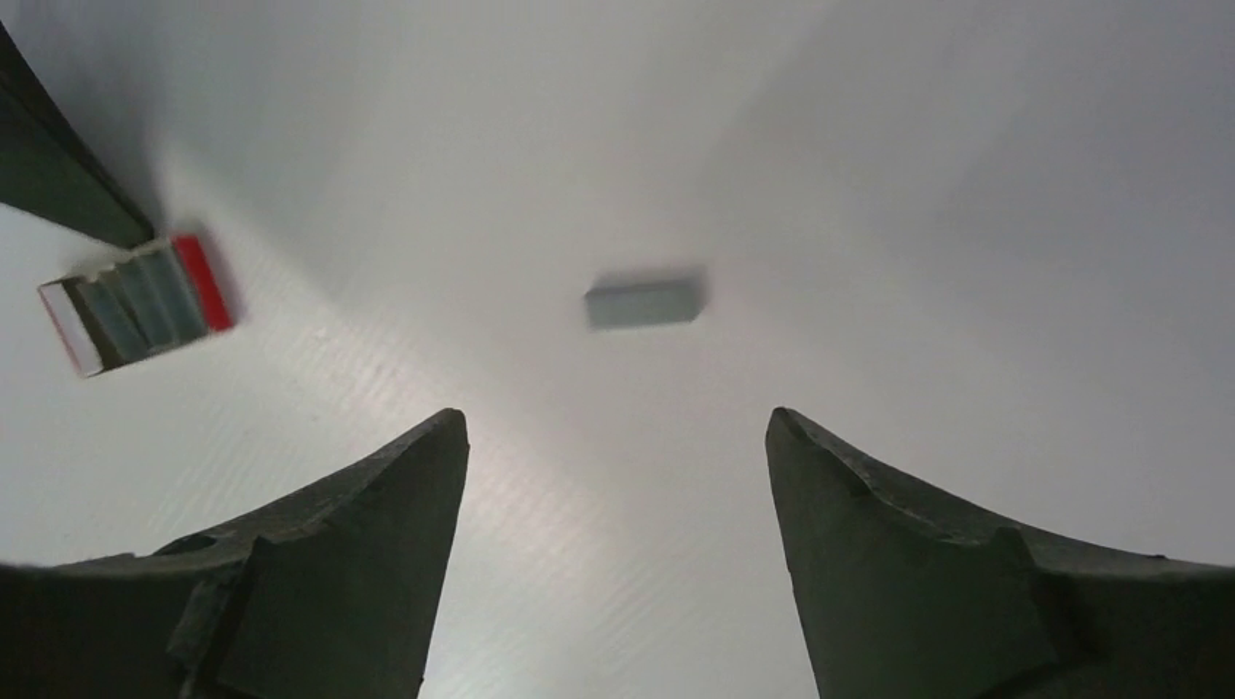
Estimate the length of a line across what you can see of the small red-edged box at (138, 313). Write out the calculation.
Actual size ≈ 3.7 cm
Edges: (118, 261), (155, 355)
Size in pixels = sqrt((155 - 118)^2 + (355 - 261)^2) = 101 px
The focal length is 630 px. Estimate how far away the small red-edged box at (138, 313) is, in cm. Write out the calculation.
Distance = focal length * actual size / size in pixels = 630 * 3.7 / 101 = 23.1 cm
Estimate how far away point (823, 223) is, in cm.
19.4
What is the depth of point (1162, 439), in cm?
19.4
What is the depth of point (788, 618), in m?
0.231
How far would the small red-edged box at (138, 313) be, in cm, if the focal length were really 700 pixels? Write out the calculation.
Distance = focal length * actual size / size in pixels = 700 * 3.7 / 101 = 25.6 cm
